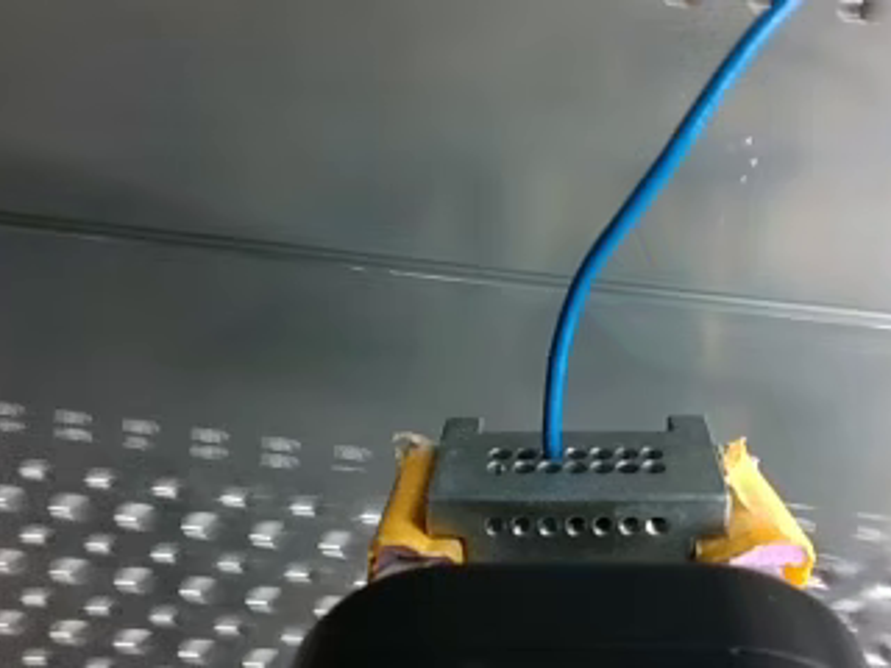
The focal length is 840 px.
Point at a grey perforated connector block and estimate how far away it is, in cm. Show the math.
Location: (616, 505)
Edge pixels: (430, 489), (725, 489)
Size in the image = 725 - 430 = 295 px
Real size ~ 4.1 cm
Depth = focal length * real size / size in the image = 840 * 4.1 / 295 = 11.7 cm
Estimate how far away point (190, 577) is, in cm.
24.2
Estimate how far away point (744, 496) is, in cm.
12.2
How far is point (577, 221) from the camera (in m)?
0.21
